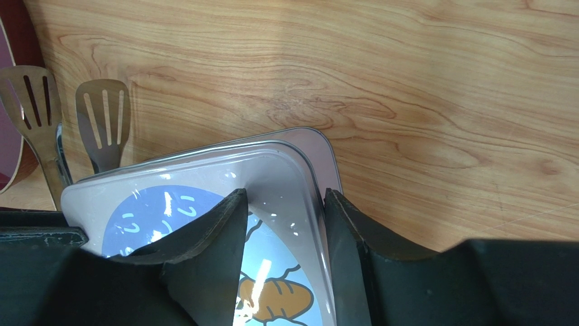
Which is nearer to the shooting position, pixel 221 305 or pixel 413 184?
pixel 221 305

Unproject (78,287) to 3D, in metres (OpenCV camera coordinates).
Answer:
(-0.027, 0.016, 0.038)

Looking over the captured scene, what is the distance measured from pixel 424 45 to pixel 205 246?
150mm

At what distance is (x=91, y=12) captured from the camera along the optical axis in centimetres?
23.4

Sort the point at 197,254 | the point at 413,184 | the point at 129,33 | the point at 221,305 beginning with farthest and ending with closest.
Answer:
1. the point at 129,33
2. the point at 413,184
3. the point at 221,305
4. the point at 197,254

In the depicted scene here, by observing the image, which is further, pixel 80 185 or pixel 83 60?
pixel 83 60

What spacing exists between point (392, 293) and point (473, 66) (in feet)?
0.476

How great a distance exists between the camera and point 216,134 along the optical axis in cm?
22.0

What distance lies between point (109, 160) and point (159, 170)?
113 mm

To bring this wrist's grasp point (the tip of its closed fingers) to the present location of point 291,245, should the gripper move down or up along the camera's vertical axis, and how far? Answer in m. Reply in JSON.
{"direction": "down", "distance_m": 0.024}

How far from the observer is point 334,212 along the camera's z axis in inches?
4.30

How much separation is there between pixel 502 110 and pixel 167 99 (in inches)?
8.74

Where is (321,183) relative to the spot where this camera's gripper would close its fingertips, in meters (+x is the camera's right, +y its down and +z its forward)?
(0.019, -0.006, 0.000)

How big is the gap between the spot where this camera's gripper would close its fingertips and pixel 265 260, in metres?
0.037

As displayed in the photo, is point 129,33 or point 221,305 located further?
point 129,33

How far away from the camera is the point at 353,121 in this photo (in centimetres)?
18.0

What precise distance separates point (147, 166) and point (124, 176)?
0.016 metres

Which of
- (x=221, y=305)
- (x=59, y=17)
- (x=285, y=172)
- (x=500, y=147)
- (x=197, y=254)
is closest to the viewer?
(x=197, y=254)

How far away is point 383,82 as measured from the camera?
16.8cm

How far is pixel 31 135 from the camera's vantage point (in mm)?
261

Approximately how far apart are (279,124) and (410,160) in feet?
0.283

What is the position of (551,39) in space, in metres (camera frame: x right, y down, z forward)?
(0.125, -0.058, 0.136)

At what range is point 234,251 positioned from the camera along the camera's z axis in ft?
0.374

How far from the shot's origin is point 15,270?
33 mm

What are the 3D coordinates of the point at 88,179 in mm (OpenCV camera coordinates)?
(-130, 12, 190)

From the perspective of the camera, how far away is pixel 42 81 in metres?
0.264

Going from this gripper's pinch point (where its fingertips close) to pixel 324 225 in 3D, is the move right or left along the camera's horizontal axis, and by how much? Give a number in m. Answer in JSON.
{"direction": "right", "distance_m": 0.019}
